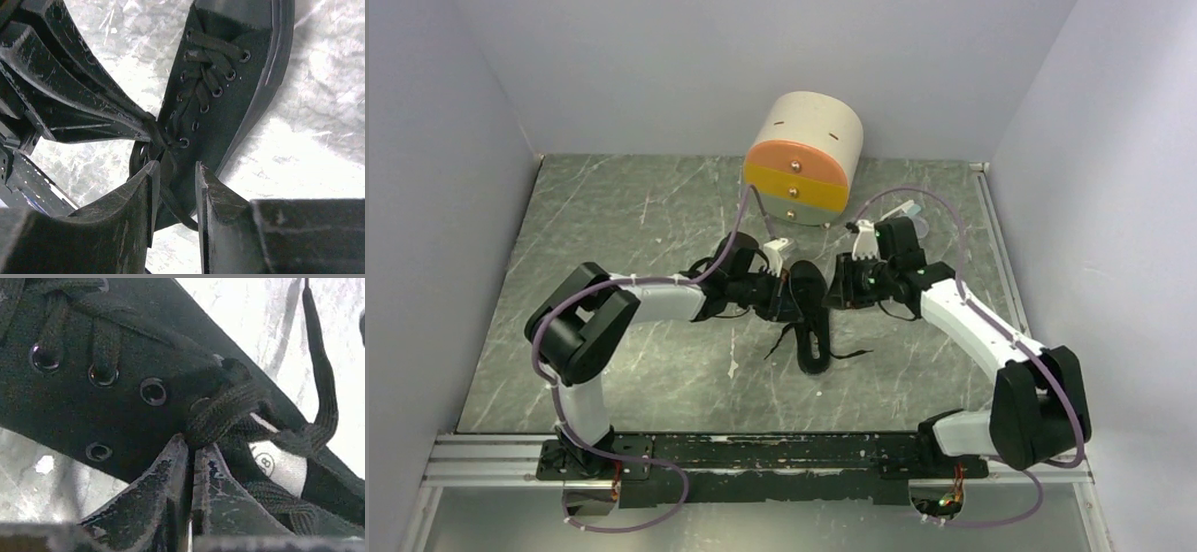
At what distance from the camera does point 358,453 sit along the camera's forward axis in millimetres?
292

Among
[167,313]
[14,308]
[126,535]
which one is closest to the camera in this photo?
[126,535]

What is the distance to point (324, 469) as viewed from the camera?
182mm

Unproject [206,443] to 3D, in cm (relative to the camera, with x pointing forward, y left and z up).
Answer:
(13.7, -0.7, -0.8)

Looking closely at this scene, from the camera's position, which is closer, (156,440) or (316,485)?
(156,440)

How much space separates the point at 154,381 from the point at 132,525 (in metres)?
0.063

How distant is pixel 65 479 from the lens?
0.184 m

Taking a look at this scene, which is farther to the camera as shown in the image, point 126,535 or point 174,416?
point 174,416

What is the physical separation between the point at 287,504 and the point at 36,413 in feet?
0.285

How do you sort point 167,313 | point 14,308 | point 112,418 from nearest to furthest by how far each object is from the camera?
1. point 14,308
2. point 112,418
3. point 167,313

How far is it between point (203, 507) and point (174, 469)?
2.4 cm

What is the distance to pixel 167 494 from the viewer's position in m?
0.097

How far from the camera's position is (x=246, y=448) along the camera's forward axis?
155mm

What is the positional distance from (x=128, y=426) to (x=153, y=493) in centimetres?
5.0

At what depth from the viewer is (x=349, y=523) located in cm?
17.9

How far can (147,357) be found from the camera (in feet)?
0.451

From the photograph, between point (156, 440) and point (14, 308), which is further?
point (156, 440)

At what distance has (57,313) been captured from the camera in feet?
0.423

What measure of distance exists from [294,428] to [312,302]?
0.387 feet

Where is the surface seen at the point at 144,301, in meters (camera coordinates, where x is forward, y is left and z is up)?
(0.160, 0.013, 0.039)

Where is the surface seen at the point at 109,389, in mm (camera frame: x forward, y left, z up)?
(141, 21, 8)

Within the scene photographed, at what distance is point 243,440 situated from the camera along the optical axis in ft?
0.503
